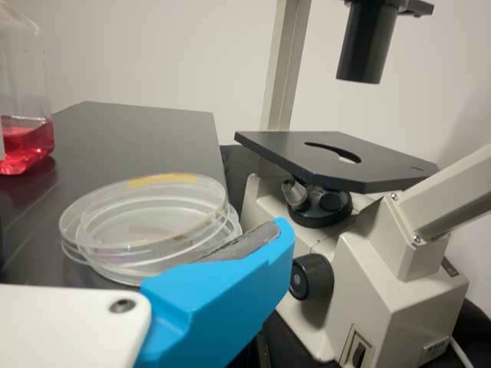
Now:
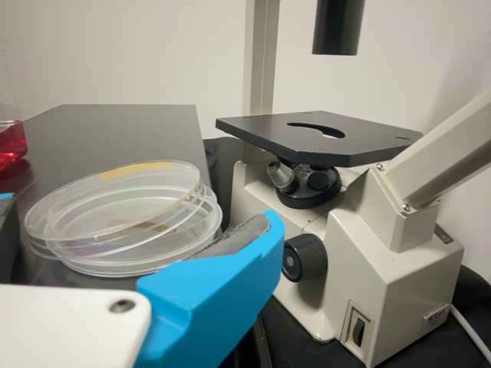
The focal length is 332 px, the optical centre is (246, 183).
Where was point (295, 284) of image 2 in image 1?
[300, 302]
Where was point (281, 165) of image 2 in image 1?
[295, 183]
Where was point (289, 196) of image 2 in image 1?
[300, 214]
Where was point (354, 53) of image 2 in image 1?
[377, 81]
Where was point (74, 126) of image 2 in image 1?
[97, 125]
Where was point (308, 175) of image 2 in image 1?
[321, 195]
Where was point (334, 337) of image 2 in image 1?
[334, 359]
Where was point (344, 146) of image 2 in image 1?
[360, 173]
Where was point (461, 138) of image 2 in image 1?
[476, 178]
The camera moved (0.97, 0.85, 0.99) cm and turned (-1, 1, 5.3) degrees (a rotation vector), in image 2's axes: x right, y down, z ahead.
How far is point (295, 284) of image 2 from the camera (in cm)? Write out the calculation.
Same point in image 1: (300, 302)
Lens distortion: small
Without the rotation = (300, 302) rotated by (1, -1, -5.3) degrees = (304, 290)
Parallax in x = 304 - 295 = 9 px, too small to triangulate
Depth by eye ~ 35.5 cm
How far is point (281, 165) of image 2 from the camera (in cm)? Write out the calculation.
Same point in image 1: (295, 183)
Lens distortion: small
Without the rotation = (295, 183) rotated by (1, -1, -5.3) degrees = (289, 173)
Parallax in x = 289 - 281 = 8 px, too small to triangulate
Depth by eye ~ 35.3 cm
